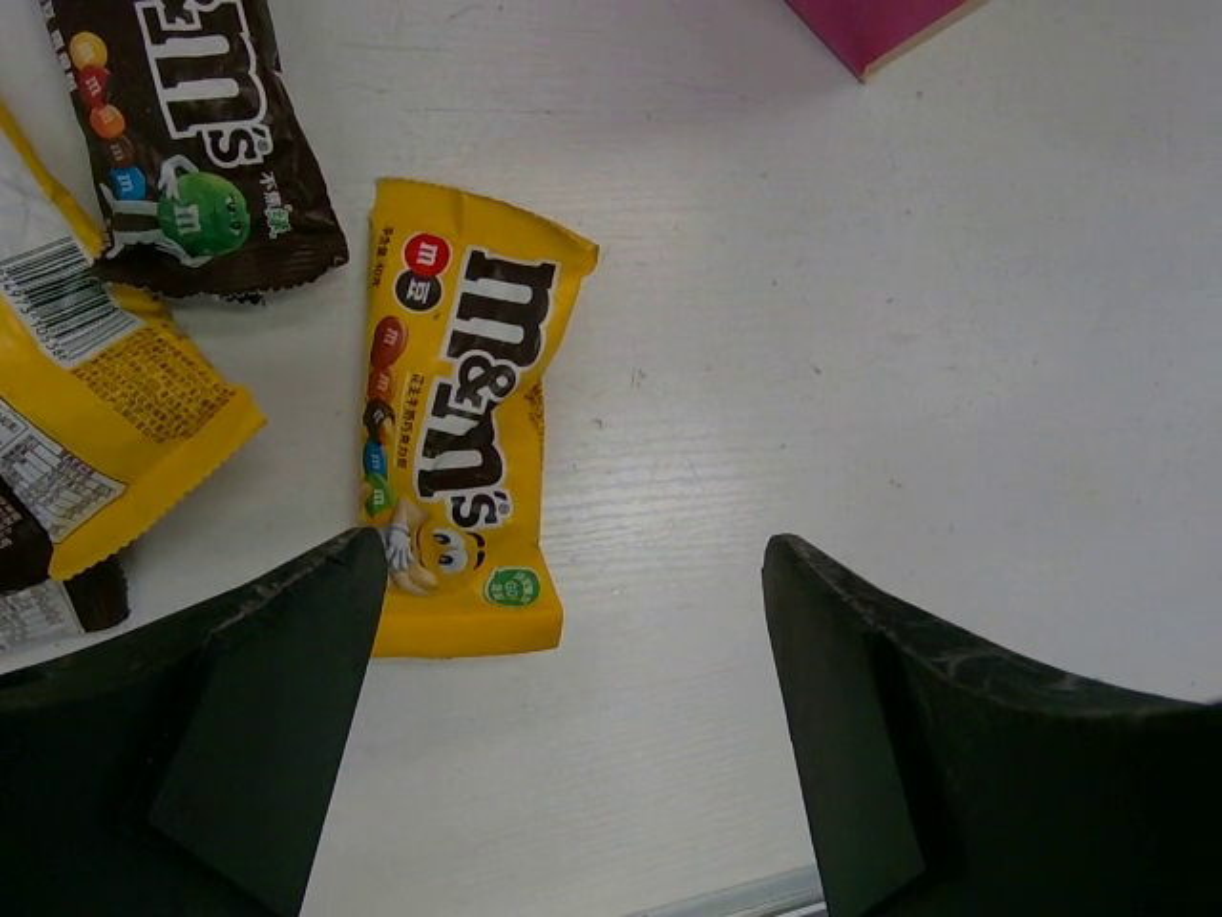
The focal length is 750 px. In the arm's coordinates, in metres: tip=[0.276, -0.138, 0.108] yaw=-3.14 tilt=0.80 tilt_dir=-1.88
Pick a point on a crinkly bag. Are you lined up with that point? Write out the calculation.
Crinkly bag: at (210, 182)
Going straight down, the gripper lands at: (509, 497)
Offset right in the picture ≈ -0.072 m
Offset up in the picture ≈ 0.080 m
Picture right, in the arm's axes = (cos(yaw), sin(yaw)) = (cos(-3.14), sin(-3.14)) = (-1.000, -0.002)
Picture up, in the arm's axes = (-sin(yaw), cos(yaw)) = (0.002, -1.000)
Move = offset right × picture right + offset up × picture up = -0.072 × (-1.000, -0.002) + 0.080 × (0.002, -1.000) = (0.072, -0.080) m
New position = tip + move = (0.276, -0.138) + (0.072, -0.080) = (0.348, -0.218) m
Length of the move = √(0.072² + (-0.080)²) = 0.108 m
Lined up (within 0.02 m)? 0.108 ≥ 0.02, so no
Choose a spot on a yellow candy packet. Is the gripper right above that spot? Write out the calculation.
Yellow candy packet: at (478, 277)
Going straight down, the gripper lands at: (509, 497)
Offset right in the picture ≈ -0.006 m
Offset up in the picture ≈ 0.061 m
Picture right, in the arm's axes = (cos(yaw), sin(yaw)) = (cos(-3.14), sin(-3.14)) = (-1.000, -0.002)
Picture up, in the arm's axes = (-sin(yaw), cos(yaw)) = (0.002, -1.000)
Move = offset right × picture right + offset up × picture up = -0.006 × (-1.000, -0.002) + 0.061 × (0.002, -1.000) = (0.006, -0.061) m
New position = tip + move = (0.276, -0.138) + (0.006, -0.061) = (0.282, -0.199) m
Length of the move = √(0.006² + (-0.061)²) = 0.061 m
Lined up (within 0.02 m)? 0.061 ≥ 0.02, so no
